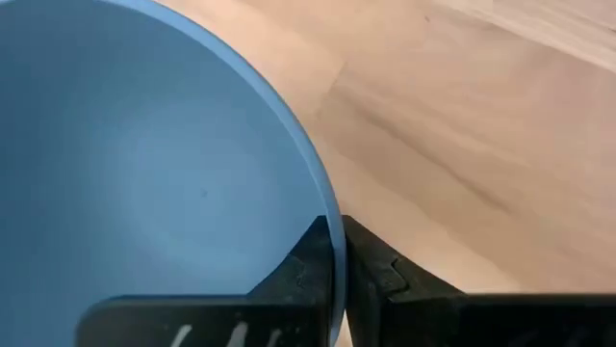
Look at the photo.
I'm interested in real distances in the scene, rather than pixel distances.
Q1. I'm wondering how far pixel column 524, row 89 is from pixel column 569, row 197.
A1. 4.7 cm

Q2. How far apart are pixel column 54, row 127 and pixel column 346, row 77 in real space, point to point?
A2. 13.3 cm

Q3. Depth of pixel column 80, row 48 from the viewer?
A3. 10.4 cm

